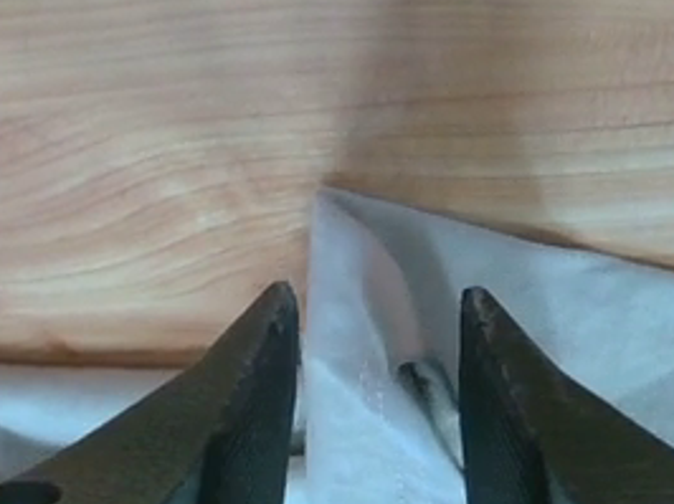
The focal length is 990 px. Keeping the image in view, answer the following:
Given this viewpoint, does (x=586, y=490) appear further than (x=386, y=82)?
No

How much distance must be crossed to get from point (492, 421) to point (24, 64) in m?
0.106

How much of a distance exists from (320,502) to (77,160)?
0.079m

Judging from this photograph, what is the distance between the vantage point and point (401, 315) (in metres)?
0.170

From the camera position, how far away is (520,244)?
0.164 metres

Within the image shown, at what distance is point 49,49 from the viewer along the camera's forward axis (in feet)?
0.530

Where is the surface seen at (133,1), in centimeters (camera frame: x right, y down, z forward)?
(-3.1, -3.8, 15.0)

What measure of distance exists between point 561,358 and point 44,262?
10.4cm

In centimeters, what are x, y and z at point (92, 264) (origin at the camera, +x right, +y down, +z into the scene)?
(-4.8, 0.2, 20.0)

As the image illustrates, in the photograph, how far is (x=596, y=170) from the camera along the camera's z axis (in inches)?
5.90

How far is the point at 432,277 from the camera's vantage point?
169mm

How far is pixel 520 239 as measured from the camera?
164 mm

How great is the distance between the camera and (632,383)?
172 millimetres

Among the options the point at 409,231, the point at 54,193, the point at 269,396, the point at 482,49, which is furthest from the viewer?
the point at 54,193

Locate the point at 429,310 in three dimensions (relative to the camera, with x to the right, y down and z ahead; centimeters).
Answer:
(1.6, 1.0, 17.2)

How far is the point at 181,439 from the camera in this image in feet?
0.298

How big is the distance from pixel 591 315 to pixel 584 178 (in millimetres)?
27

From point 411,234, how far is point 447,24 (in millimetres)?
41

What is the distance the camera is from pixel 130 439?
9.1 cm

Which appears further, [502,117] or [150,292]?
[150,292]

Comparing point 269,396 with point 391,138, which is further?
point 391,138

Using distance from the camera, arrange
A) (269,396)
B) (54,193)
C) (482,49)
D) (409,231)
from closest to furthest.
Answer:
(269,396)
(482,49)
(409,231)
(54,193)

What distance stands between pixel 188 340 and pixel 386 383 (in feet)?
0.180
